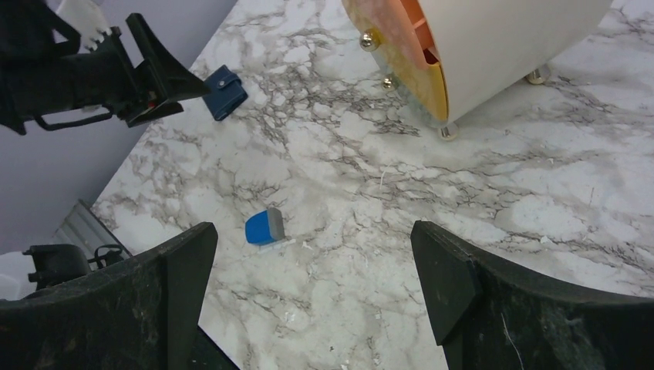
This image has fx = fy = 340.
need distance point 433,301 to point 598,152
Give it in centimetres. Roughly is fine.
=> ~34 cm.
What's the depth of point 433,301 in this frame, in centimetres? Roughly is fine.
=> ~12 cm.
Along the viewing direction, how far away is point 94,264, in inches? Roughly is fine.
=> ~23 in.
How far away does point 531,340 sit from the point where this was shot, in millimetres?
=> ~64 mm.
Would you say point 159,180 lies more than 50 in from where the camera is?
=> No.
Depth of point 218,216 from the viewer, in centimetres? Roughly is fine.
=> ~53 cm.
